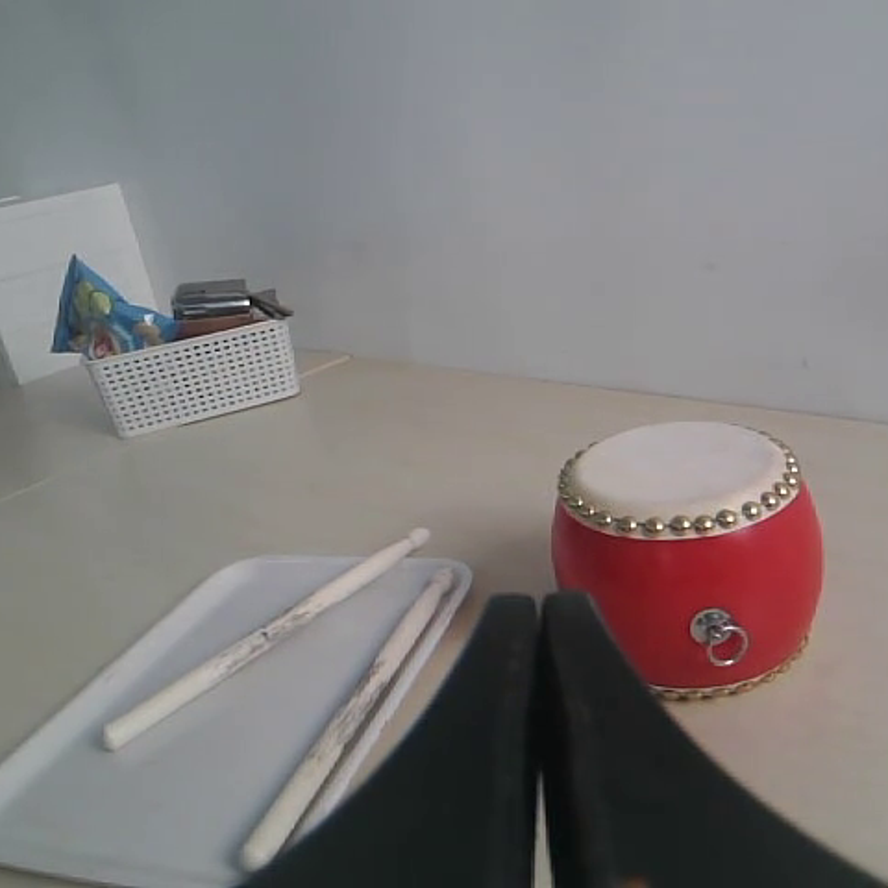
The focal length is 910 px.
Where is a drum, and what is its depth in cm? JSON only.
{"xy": [689, 552], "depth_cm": 41.1}
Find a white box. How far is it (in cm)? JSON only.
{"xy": [32, 278], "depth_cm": 132.0}
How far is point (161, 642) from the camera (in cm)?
57.5
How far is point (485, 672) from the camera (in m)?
0.094
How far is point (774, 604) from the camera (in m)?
0.425
